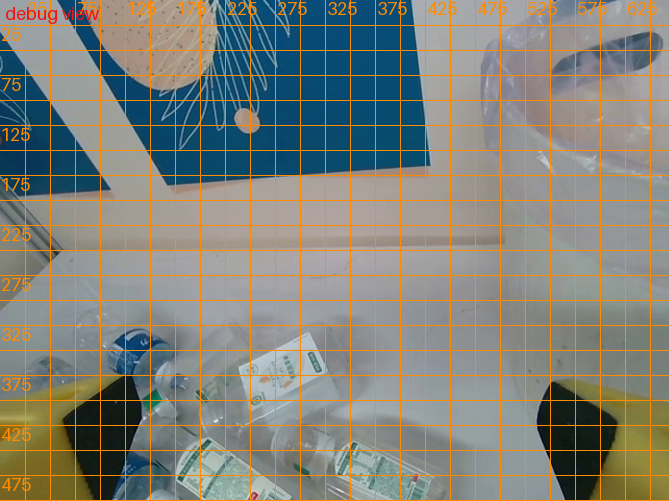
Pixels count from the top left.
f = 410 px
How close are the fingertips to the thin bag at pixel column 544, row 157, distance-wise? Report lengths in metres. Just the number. 0.143
